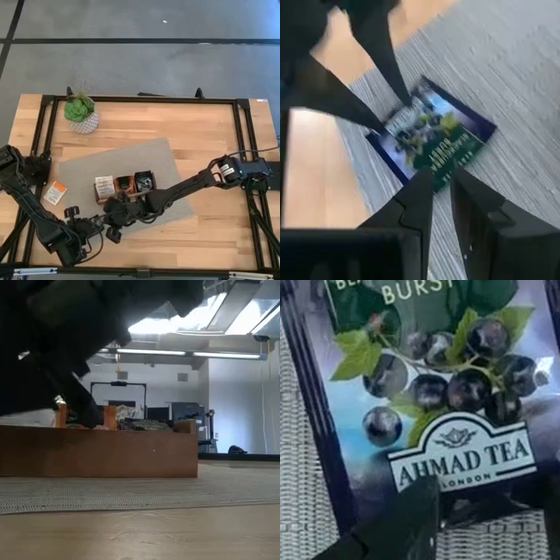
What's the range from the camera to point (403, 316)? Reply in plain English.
Approximately 10.5 cm.
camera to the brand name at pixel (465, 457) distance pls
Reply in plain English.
It's about 10.6 cm away.
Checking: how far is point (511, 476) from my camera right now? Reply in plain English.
Looks like 10.6 cm.
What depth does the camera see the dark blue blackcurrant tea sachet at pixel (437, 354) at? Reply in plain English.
Its depth is about 10.5 cm.
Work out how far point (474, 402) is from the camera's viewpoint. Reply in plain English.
It's about 10.5 cm away.
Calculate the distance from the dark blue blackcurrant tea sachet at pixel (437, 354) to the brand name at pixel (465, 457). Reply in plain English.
I'd say 2.4 cm.
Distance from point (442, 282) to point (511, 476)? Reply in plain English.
Approximately 4.7 cm.
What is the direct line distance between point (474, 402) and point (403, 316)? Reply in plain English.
Approximately 2.5 cm.
